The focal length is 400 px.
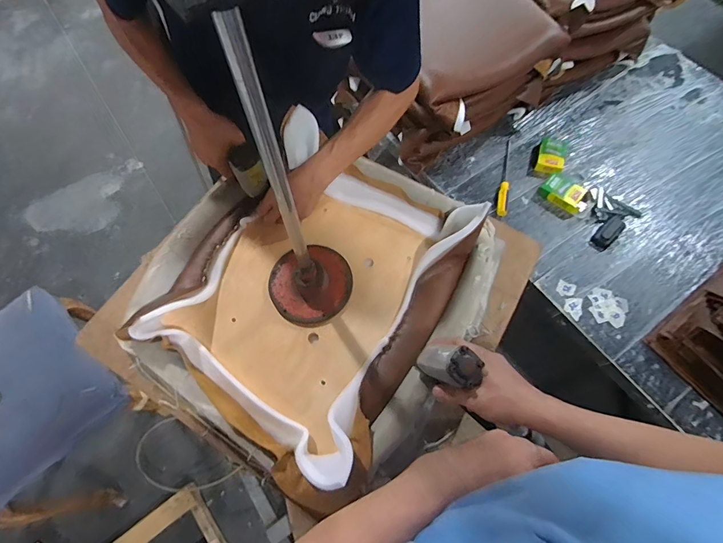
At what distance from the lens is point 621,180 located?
1182mm

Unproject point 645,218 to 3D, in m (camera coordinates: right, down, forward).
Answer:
(0.810, -0.152, 1.131)

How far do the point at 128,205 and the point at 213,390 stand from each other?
74.29 inches

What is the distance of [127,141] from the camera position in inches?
88.98

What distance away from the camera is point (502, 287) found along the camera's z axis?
0.742 meters

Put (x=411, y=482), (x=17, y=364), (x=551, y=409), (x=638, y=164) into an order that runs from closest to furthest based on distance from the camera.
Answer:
(x=411, y=482), (x=551, y=409), (x=17, y=364), (x=638, y=164)

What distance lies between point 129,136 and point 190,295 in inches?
80.86

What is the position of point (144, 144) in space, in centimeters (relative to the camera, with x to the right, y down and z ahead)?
(-123.3, -72.1, 225.2)

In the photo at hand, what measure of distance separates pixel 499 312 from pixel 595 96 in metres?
1.008

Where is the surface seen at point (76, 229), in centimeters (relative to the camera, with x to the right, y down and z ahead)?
(-148.9, -21.9, 207.0)

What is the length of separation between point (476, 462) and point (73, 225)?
2387 millimetres

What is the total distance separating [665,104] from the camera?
125.9 centimetres

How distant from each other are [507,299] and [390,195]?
0.970 ft

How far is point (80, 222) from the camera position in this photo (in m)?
2.089

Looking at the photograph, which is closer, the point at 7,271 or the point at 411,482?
the point at 411,482

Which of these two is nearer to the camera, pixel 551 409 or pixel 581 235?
pixel 551 409

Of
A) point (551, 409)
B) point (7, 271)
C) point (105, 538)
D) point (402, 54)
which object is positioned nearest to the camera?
point (551, 409)

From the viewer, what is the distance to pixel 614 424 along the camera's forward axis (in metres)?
0.450

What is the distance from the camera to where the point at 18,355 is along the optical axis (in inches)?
41.42

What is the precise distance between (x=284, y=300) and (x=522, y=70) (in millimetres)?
972

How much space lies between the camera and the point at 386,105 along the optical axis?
70.3 centimetres

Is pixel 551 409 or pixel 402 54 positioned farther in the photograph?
pixel 402 54

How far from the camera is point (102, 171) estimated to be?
217.7 cm
